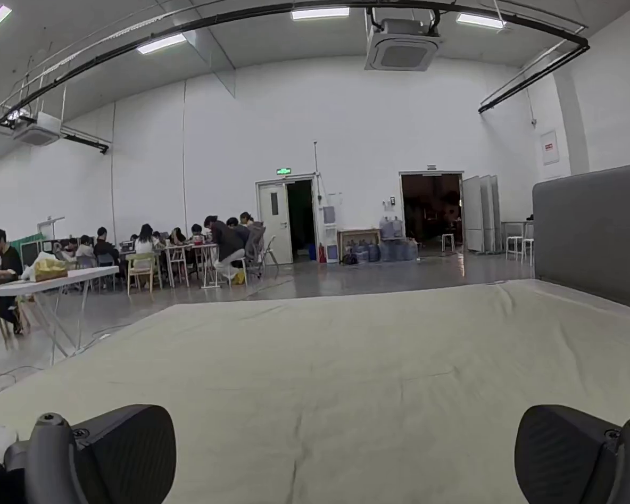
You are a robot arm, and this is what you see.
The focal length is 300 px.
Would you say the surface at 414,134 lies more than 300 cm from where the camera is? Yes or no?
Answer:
yes
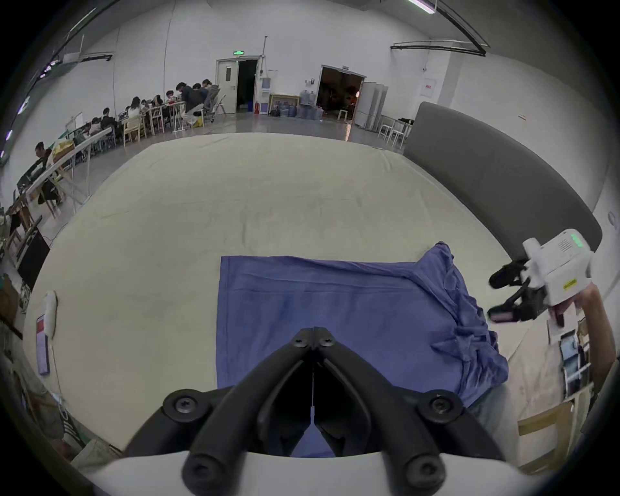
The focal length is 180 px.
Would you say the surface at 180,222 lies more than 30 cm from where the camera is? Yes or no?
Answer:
yes
